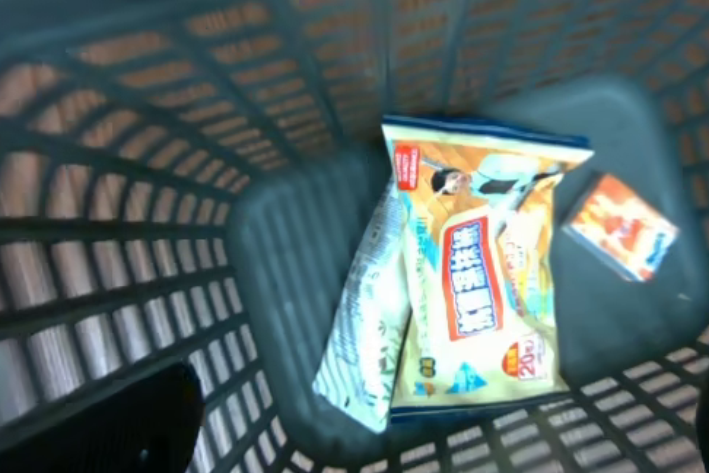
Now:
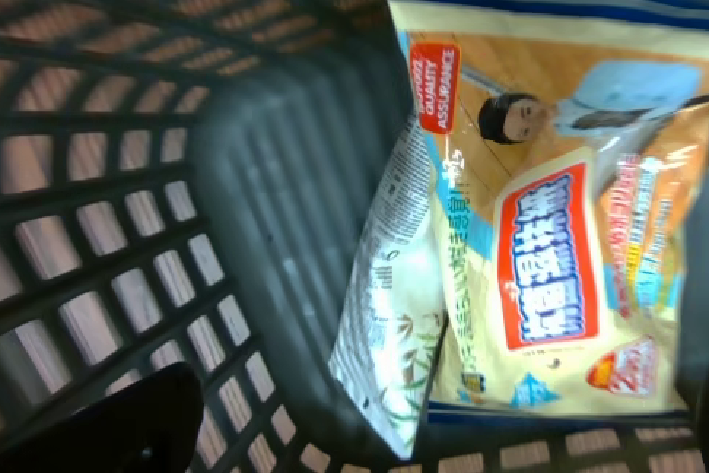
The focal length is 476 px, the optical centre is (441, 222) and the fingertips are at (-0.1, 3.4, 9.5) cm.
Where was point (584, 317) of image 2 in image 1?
[495, 315]
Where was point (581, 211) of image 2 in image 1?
[488, 246]
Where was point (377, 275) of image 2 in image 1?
[364, 289]
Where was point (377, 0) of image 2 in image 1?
[365, 129]
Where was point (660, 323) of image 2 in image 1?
[544, 326]
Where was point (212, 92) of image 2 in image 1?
[250, 181]
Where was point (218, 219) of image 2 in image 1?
[240, 270]
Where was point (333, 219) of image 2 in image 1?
[323, 272]
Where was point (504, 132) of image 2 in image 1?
[445, 188]
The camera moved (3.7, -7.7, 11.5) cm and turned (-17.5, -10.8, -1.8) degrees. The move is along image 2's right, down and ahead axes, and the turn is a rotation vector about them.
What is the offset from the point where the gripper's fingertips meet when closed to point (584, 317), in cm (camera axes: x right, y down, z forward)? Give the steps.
Same point in image 1: (495, 315)
Lens distortion: small
Without the rotation = (495, 315) rotated by (17.5, 10.8, 1.8) degrees = (588, 172)
Parallax in y = 172 - 317 = -145 px
Pixels from centre = 172 - 222 = -50 px
Depth = (focal length * move down - pixels from centre * move ahead) / parallax = (476 * (-7.7) - (-50) * 11.5) / (-145) = (-3665.2 - (-575)) / (-145) = -3090.2 / (-145) = 21.3 cm
Right of the camera = (x - centre x) * depth / focal length = (584 - 441) * 21.3 / 476 = 6.4 cm
Down from the camera = (y - centre y) * depth / focal length = (317 - 222) * 21.3 / 476 = 4.3 cm
From the fingertips = (right, down, depth) - fingertips = (6.4, 4.3, 21.3) - (-0.1, 3.4, 9.5) = (6.5, 0.9, 11.8) cm
Would closing now pinch that exact spot? no
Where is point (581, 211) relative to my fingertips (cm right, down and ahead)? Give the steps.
Same point in image 1: (488, 246)
Lens distortion: small
Without the rotation = (488, 246) rotated by (17.5, 10.8, 1.8) degrees = (587, 99)
Parallax in y = 99 - 211 = -112 px
Pixels from centre = 99 - 222 = -123 px
Depth = (focal length * move down - pixels from centre * move ahead) / parallax = (476 * (-7.7) - (-123) * 11.5) / (-112) = (-3665.2 - (-1414.5)) / (-112) = -2250.7 / (-112) = 20.1 cm
Right of the camera = (x - centre x) * depth / focal length = (581 - 441) * 20.1 / 476 = 5.9 cm
Down from the camera = (y - centre y) * depth / focal length = (211 - 222) * 20.1 / 476 = -0.5 cm
From the fingertips = (right, down, depth) - fingertips = (5.9, -0.5, 20.1) - (-0.1, 3.4, 9.5) = (6.0, -3.9, 10.6) cm
Would closing now pinch that exact spot? no
